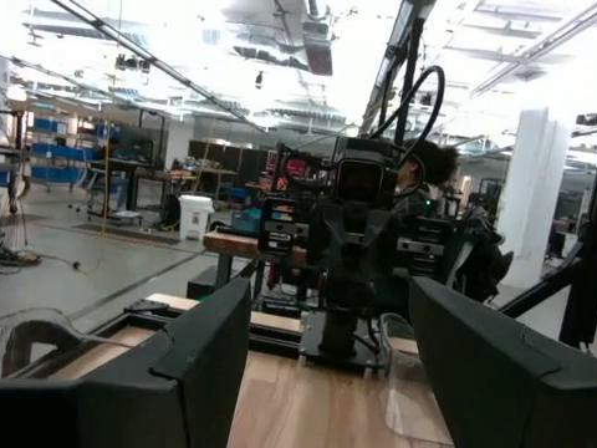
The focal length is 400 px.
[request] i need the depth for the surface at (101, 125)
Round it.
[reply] 532 centimetres
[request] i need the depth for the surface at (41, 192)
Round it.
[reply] 542 centimetres
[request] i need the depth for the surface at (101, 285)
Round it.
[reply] 333 centimetres
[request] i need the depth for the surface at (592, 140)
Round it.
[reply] 489 centimetres
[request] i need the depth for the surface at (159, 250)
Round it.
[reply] 469 centimetres
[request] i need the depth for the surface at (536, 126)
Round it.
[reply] 462 centimetres
